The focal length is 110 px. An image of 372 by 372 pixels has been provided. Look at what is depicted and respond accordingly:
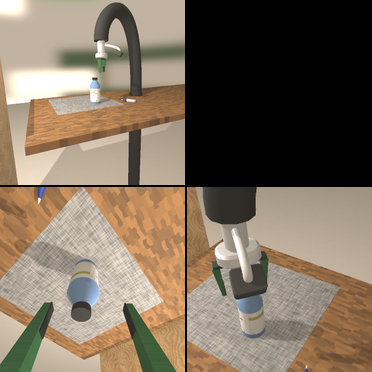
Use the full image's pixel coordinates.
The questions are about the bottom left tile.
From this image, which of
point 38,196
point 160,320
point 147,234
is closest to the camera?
point 38,196

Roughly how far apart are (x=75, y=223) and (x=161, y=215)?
0.589ft

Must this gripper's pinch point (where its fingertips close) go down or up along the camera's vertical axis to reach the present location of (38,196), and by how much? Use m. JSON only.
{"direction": "up", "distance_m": 0.179}

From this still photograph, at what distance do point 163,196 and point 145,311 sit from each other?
1.029ft

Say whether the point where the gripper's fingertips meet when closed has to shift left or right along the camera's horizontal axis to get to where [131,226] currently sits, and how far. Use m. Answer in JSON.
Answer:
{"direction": "right", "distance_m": 0.088}

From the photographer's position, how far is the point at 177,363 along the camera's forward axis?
1.428ft

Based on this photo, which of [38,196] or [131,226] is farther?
[131,226]

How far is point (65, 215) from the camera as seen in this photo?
230mm

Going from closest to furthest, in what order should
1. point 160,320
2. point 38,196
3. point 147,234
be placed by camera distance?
point 38,196 < point 147,234 < point 160,320

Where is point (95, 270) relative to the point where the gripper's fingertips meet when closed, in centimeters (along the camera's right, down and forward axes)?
(1.2, -4.6, 13.8)

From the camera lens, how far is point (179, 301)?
352mm

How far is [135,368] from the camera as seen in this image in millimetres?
509

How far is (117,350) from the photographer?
62.4 centimetres

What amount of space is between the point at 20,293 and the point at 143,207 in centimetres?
38.1

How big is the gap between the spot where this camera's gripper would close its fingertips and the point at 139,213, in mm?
223

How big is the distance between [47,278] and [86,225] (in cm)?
17.1

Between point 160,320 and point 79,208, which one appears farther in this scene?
point 160,320

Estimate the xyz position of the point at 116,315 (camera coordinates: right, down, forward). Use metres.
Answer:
(0.082, 0.122, 0.382)

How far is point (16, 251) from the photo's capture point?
0.267 meters

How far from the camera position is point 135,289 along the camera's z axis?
327 millimetres

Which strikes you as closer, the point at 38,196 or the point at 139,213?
the point at 38,196

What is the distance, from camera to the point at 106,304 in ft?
1.167

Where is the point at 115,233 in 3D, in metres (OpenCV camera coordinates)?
(0.052, -0.101, 0.249)

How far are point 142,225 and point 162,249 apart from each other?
0.079 meters

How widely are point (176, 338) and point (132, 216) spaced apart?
1.793ft

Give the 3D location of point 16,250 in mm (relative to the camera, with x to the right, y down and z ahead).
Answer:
(-181, -70, 266)

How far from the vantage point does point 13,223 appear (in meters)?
0.238
